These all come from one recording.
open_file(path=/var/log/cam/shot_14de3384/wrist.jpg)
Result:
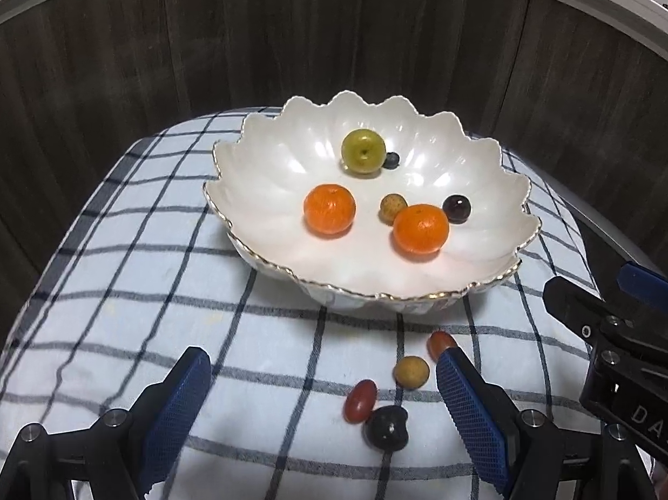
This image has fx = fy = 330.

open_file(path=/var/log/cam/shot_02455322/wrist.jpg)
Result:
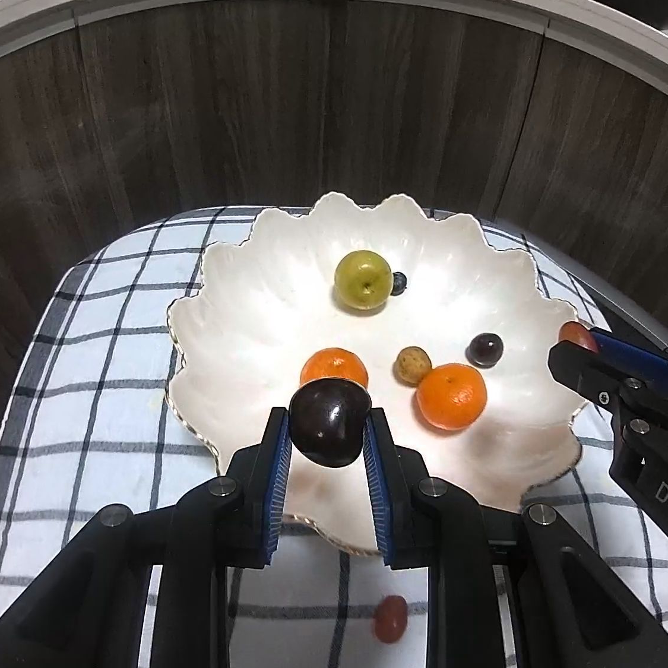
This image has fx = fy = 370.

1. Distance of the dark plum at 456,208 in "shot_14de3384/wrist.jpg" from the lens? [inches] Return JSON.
{"value_in": 11.6}
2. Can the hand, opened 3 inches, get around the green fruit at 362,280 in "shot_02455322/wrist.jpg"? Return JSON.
{"value": true}
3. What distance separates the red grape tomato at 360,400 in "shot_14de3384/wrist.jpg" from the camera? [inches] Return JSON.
{"value_in": 7.4}
